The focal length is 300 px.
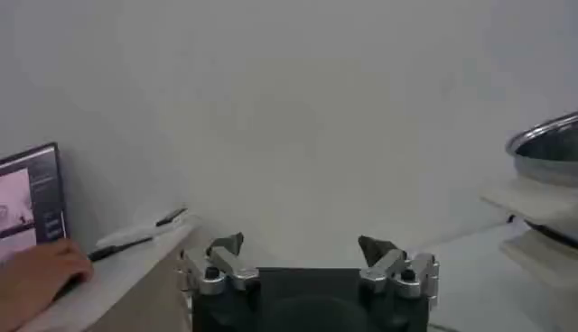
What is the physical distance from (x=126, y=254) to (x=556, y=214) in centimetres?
54.4

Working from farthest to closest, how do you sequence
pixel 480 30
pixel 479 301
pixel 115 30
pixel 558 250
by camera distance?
1. pixel 115 30
2. pixel 480 30
3. pixel 479 301
4. pixel 558 250

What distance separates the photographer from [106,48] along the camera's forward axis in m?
0.587

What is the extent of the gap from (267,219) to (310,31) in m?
0.377

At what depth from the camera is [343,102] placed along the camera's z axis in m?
0.572

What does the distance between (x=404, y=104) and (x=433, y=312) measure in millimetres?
359

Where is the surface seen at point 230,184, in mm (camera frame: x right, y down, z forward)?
(-114, 37, 606)

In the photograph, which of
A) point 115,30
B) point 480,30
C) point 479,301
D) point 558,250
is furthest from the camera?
point 115,30

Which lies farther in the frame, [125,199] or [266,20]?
[125,199]

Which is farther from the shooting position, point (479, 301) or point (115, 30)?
point (115, 30)

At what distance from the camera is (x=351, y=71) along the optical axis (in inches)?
22.16

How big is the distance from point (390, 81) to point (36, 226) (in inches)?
29.55

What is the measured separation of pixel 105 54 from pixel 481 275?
30.98 inches

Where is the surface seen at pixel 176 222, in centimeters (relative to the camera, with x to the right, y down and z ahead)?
(-20.7, 10.5, 55.8)

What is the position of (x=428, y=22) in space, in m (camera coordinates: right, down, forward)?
(0.260, -0.265, 0.543)

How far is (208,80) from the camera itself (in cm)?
58.1

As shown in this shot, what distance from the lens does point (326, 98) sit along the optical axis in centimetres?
57.3

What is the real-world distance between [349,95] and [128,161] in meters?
0.466

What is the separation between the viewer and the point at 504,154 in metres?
0.574

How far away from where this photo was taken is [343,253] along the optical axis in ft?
2.020

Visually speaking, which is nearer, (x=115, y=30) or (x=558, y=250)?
(x=558, y=250)

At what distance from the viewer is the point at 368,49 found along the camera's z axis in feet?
1.823

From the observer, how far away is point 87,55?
0.592 meters
